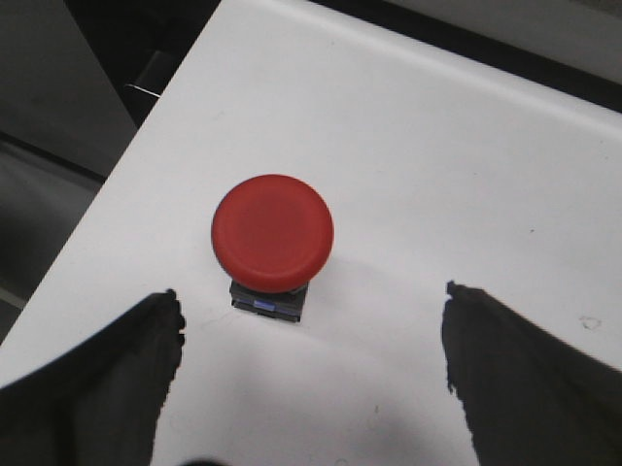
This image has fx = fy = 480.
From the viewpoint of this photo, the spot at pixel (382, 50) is 26.7 cm away.
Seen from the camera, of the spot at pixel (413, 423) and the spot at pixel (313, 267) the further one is the spot at pixel (413, 423).
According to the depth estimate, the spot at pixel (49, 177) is 102.6 cm from the camera.
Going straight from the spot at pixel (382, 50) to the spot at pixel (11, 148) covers 104.8 cm.
